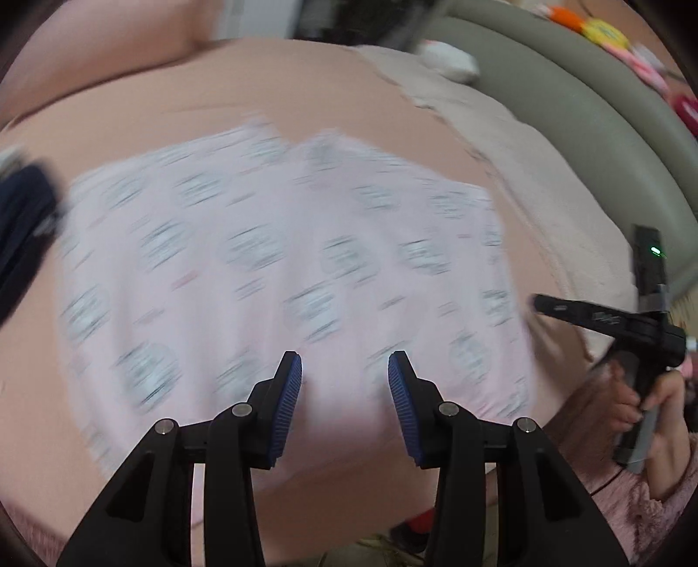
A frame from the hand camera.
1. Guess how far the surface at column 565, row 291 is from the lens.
The surface at column 565, row 291 appears at a camera distance of 13.2 inches.
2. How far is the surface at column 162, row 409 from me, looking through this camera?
The distance between the camera and the surface at column 162, row 409 comes out to 5.7 inches.
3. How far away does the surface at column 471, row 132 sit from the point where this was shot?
The camera sees the surface at column 471, row 132 at a depth of 21.2 inches.
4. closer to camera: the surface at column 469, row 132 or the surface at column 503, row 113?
Looking at the surface at column 469, row 132 and the surface at column 503, row 113, what sits nearer the lens is the surface at column 469, row 132.
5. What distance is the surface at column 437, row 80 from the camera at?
The camera sees the surface at column 437, row 80 at a depth of 28.7 inches.
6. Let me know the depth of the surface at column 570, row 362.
The distance from the camera to the surface at column 570, row 362 is 10.8 inches.
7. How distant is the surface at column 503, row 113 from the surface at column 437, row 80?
The vector from the surface at column 437, row 80 to the surface at column 503, row 113 has a length of 10.7 inches.
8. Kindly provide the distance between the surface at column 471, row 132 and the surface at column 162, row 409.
distance from the surface at column 471, row 132 to the surface at column 162, row 409 is roughly 30.2 inches
